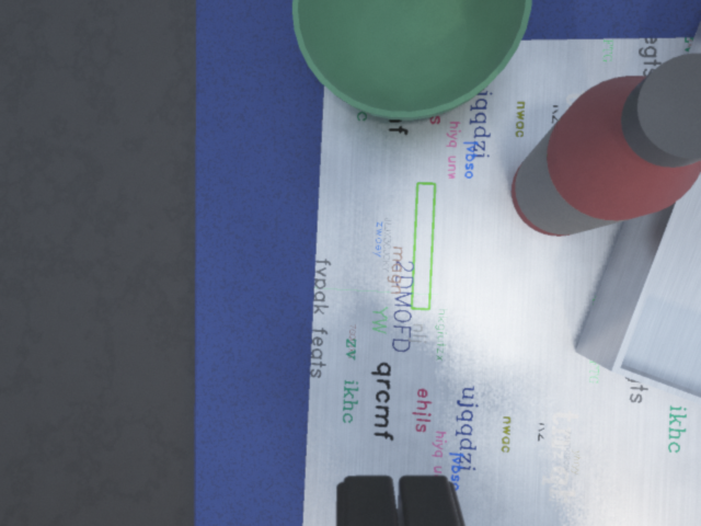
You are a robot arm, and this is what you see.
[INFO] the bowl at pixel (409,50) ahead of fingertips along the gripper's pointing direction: 10 inches
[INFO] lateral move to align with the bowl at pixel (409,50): right by 1 inch
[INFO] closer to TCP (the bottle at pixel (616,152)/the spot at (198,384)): the bottle at pixel (616,152)
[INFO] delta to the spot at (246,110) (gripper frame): left by 3 inches, up by 3 inches, forward by 10 inches
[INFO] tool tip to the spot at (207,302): 10 inches
